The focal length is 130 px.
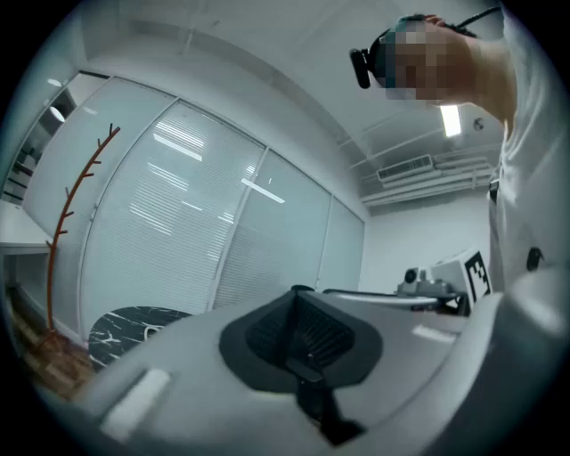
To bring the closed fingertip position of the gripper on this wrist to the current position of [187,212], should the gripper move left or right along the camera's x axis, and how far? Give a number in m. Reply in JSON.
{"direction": "left", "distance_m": 0.789}

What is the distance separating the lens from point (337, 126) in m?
2.013

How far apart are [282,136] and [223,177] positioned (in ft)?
3.170

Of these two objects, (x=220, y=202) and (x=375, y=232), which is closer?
(x=220, y=202)

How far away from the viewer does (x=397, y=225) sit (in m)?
2.237

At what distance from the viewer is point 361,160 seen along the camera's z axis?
2442 millimetres

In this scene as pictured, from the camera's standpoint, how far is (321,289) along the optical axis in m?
1.650

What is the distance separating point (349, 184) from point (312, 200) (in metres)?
1.152

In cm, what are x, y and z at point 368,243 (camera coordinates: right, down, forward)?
(167.3, 34.1, 252.8)

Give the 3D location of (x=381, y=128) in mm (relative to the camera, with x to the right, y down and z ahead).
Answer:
(1520, -1594, 1609)

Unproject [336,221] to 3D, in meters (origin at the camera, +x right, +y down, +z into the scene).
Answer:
(0.742, -0.090, 1.972)

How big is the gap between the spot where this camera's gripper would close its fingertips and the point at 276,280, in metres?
1.281

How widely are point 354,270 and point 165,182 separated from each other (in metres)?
2.812

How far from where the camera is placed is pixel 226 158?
44.08 inches

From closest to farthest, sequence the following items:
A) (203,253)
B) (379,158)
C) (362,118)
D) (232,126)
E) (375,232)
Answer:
(203,253) < (232,126) < (362,118) < (379,158) < (375,232)

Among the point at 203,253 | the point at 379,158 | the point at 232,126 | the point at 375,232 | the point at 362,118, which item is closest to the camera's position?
the point at 203,253

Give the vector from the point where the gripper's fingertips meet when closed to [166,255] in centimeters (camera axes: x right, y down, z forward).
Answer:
(-90.4, 15.4, 67.2)

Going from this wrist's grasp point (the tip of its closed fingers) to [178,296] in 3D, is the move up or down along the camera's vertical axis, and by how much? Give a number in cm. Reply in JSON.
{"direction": "down", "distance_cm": 47.0}

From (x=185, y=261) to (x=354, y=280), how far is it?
8.174 ft

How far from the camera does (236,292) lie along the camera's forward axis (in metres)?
1.049

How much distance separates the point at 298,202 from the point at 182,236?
1227mm

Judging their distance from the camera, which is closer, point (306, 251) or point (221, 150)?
point (221, 150)

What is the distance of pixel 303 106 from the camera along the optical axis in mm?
1828

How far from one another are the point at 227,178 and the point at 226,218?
1.214ft

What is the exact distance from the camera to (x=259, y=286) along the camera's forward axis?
1180 millimetres

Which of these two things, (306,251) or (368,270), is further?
(368,270)

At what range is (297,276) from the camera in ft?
4.742
